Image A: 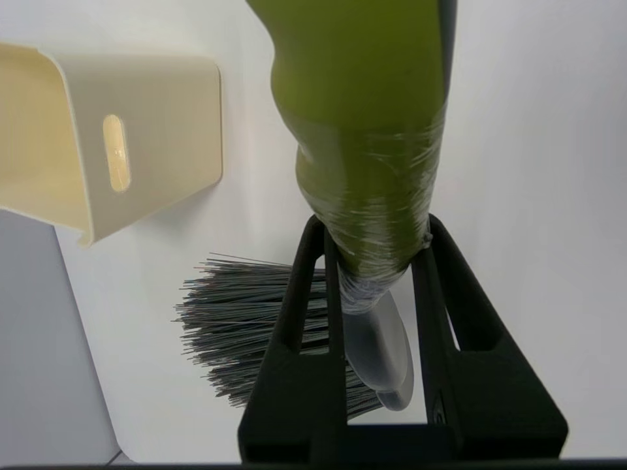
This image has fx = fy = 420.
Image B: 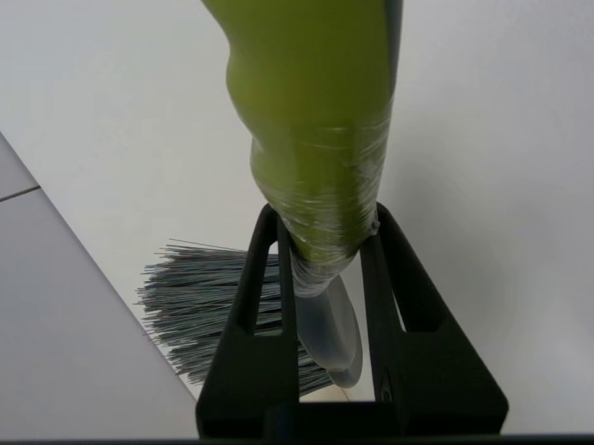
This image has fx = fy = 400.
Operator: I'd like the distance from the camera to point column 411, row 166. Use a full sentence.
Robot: Point column 411, row 166 has a depth from the camera of 248 mm.
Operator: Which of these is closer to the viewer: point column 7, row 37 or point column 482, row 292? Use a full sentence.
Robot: Measured from the camera, the closer of point column 7, row 37 and point column 482, row 292 is point column 482, row 292.
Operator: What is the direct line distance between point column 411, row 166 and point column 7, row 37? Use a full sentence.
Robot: A string stretched from point column 411, row 166 to point column 7, row 37 would measure 403 mm.
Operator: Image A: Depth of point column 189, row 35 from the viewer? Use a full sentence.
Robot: Seen from the camera, point column 189, row 35 lies at a depth of 302 mm.
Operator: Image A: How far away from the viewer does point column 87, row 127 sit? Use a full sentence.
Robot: Point column 87, row 127 lies at roughly 208 mm from the camera.
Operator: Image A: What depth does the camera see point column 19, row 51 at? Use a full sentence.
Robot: In camera coordinates, point column 19, row 51 has a depth of 246 mm.
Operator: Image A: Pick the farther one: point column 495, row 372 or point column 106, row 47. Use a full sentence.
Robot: Given point column 495, row 372 and point column 106, row 47, the farther one from the lens is point column 106, row 47.
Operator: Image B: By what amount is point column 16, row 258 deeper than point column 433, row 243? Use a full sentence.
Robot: The range offset of point column 16, row 258 beyond point column 433, row 243 is 154 mm.
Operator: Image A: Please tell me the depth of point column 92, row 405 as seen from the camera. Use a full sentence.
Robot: Point column 92, row 405 has a depth from the camera of 519 mm.
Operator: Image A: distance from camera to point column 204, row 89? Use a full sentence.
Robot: From the lens, point column 204, row 89 is about 287 mm away.
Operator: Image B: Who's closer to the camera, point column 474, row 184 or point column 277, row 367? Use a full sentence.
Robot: Comparing how far point column 474, row 184 and point column 277, row 367 are from the camera, the nearer is point column 277, row 367.
